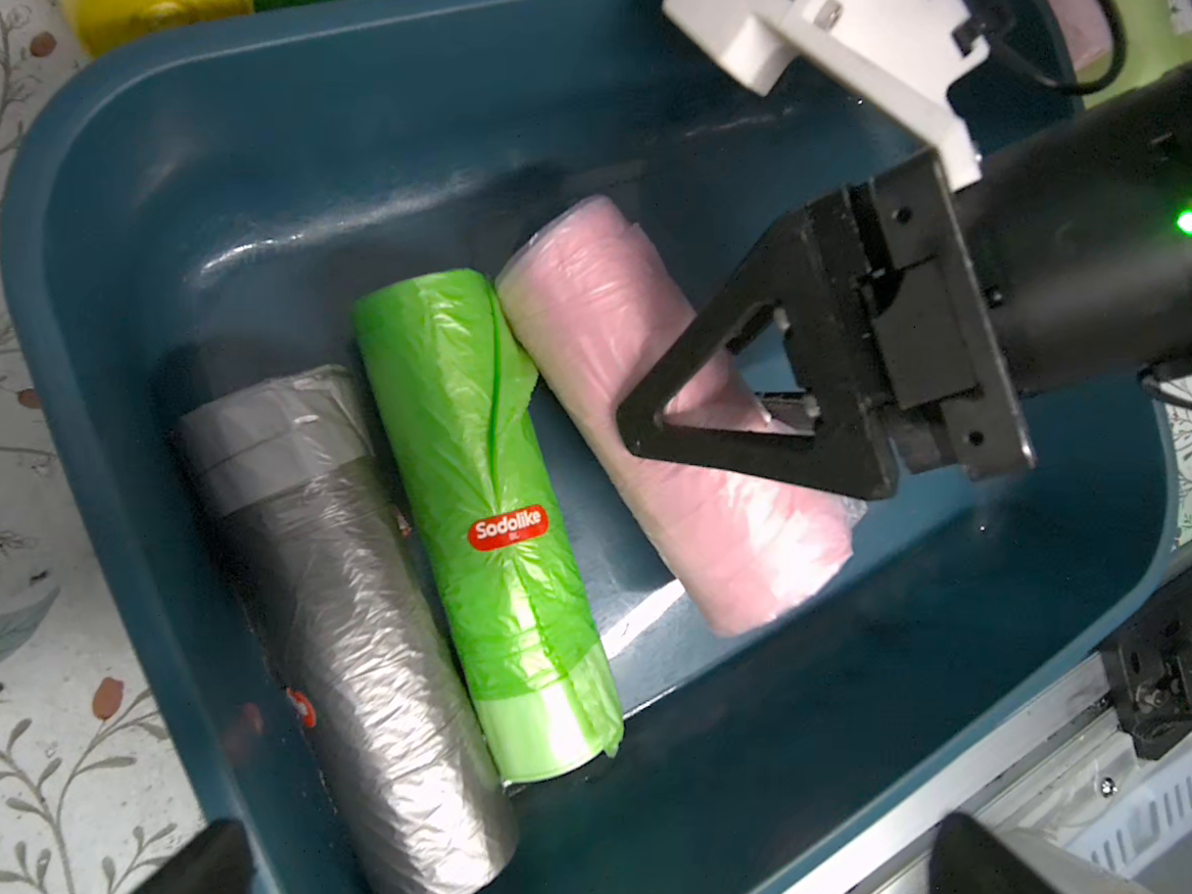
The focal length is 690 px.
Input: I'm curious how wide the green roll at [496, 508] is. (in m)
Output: 0.041 meters
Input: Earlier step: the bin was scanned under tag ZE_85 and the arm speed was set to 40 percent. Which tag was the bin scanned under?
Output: ZE_85
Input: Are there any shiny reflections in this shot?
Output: Yes, bright glare on the plastic and the bin.
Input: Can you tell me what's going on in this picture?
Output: A black robotic gripper is positioned over a pink roll in a dark teal bin that also holds a green roll and a grey roll of plastic bags.
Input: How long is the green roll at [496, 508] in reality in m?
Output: 0.143 meters
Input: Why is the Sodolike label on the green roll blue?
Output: It isn't blue; it's red.
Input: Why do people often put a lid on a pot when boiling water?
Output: A lid traps heat, so the water boils faster and uses less energy.
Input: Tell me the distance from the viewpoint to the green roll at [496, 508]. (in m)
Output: 0.200 meters
